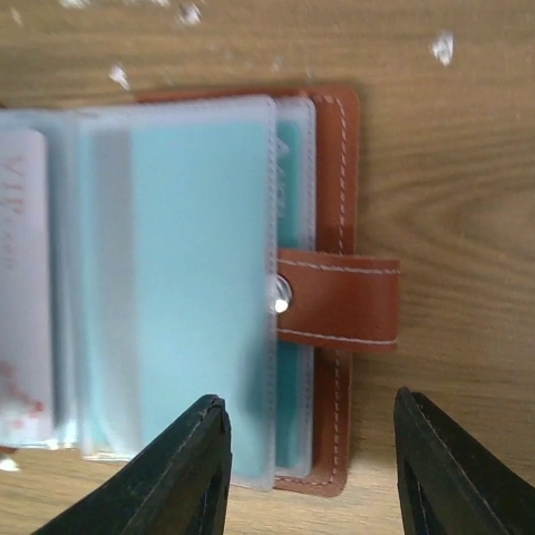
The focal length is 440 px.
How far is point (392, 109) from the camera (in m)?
0.107
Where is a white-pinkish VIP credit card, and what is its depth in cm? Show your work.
Location: (2, 373)
Opposite edges: (2, 130), (2, 444)
Size in the image = 444 - 130 = 314 px
Physical size ≈ 8.8 cm
Depth = focal length · physical size / size in the image = 440 · 8.8 / 314 = 12.3 cm
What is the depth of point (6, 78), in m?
0.127
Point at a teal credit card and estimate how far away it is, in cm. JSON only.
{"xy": [294, 112], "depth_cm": 10.4}
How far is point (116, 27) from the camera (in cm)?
11.9
